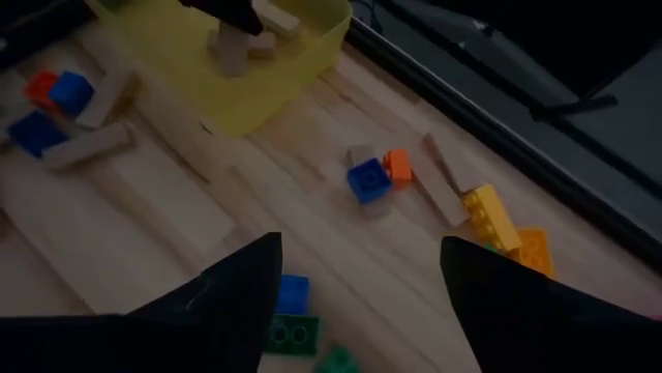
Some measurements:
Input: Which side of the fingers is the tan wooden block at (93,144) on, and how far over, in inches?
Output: 9.7 left
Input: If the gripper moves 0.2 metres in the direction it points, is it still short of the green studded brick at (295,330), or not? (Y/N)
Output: N
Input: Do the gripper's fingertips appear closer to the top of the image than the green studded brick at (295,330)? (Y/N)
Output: Y
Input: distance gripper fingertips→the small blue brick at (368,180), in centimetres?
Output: 21.1
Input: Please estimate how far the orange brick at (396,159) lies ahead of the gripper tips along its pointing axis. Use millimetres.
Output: 226
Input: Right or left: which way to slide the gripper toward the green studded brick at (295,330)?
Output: left
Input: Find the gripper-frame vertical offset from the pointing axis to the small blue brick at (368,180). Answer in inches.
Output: 1.9 down
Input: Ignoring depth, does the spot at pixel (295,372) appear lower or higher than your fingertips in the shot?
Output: lower
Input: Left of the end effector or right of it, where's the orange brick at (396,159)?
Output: right
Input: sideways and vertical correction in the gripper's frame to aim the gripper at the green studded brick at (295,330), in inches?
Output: 1.7 left; 5.9 down
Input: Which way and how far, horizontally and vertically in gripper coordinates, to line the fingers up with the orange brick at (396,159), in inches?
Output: 2.0 right; 1.3 down
